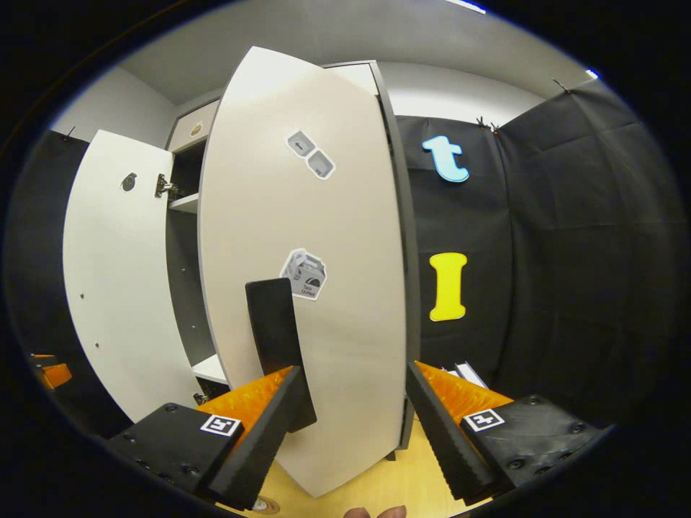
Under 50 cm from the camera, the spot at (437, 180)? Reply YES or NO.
NO

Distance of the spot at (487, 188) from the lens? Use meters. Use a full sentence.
From where the picture was taken, the spot at (487, 188) is about 0.87 m away.

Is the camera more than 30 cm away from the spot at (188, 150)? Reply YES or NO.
YES

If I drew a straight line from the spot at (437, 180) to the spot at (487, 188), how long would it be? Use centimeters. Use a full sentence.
As the crow flies, the spot at (437, 180) to the spot at (487, 188) is 25 cm.

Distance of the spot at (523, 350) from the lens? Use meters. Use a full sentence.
The range from the camera to the spot at (523, 350) is 0.74 m.

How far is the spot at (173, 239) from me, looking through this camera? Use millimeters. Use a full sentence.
The spot at (173, 239) has a depth from the camera of 410 mm.

